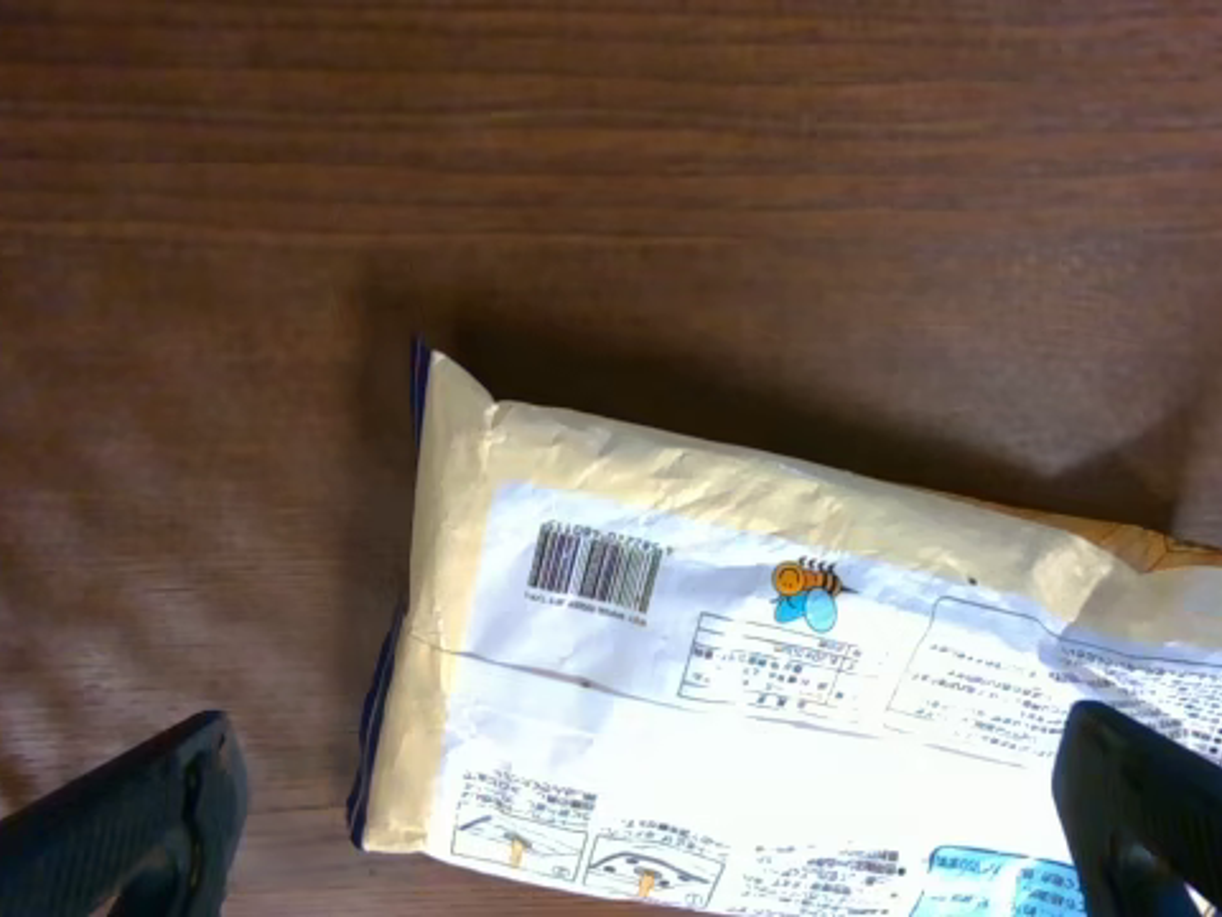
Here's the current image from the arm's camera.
- The barcode — real length? Reply in plain English.
- 2.4 centimeters or so.
- Give me the width of the barcode, please. Reply in plain English.
- Something like 1.4 centimeters.
